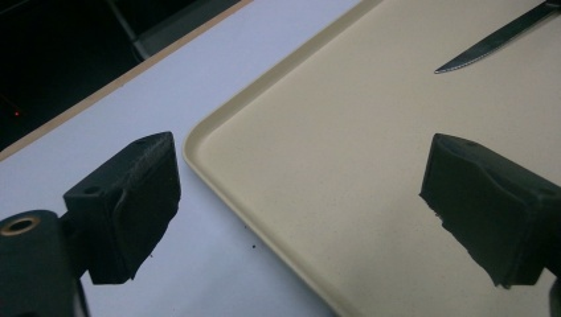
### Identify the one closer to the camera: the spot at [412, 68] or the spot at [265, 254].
The spot at [265, 254].

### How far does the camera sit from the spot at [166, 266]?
175 millimetres.

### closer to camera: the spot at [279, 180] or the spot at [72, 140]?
The spot at [279, 180].

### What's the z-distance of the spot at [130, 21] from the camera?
1438 millimetres.

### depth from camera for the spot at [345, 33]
292 millimetres.

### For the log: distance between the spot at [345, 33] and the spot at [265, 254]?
236 millimetres.

